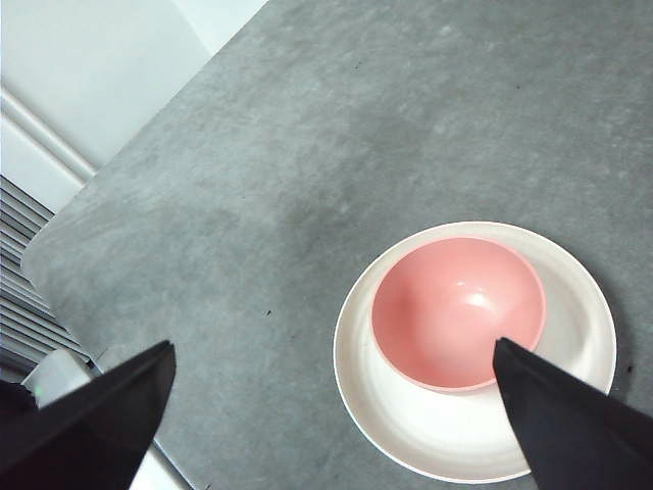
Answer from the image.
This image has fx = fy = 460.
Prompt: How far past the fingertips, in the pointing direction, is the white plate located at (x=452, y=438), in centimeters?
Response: That'd be 15 cm.

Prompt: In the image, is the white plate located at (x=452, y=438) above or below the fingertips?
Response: In the image, the white plate located at (x=452, y=438) is below the fingertips.

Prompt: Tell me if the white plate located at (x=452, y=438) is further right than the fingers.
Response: Yes

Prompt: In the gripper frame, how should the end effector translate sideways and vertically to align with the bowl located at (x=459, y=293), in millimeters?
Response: Shift 102 mm to the right and 103 mm down.

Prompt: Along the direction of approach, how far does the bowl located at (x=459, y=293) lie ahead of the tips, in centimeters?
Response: About 23 cm, forward only.

